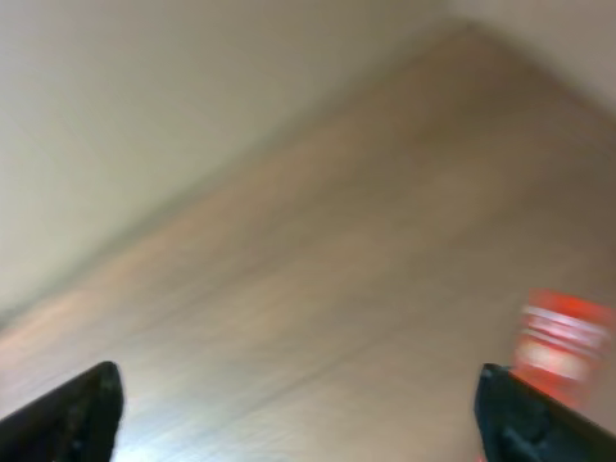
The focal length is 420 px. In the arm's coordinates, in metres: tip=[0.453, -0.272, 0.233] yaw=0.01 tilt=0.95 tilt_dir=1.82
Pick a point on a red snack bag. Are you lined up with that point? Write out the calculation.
Red snack bag: pixel (569, 325)
Where the gripper would land if lowered vertically: (404, 426)
Error right in the picture ≈ 0.121 m
Error up in the picture ≈ 0.064 m
Picture right, in the arm's axes = (cos(yaw), sin(yaw)) = (cos(0.01), sin(0.01)) = (1.000, 0.010)
Picture up, in the arm's axes = (-sin(yaw), cos(yaw)) = (-0.010, 1.000)
Move = error right × picture right + error up × picture up = 0.121 × (1.000, 0.010) + 0.064 × (-0.010, 1.000) = (0.120, 0.065) m
New position = tip + move = (0.453, -0.272) + (0.120, 0.065) = (0.573, -0.207) m
Length of the move = √(0.120² + 0.065²) = 0.136 m
Lined up (within 0.02 m)? 0.136 ≥ 0.02, so no
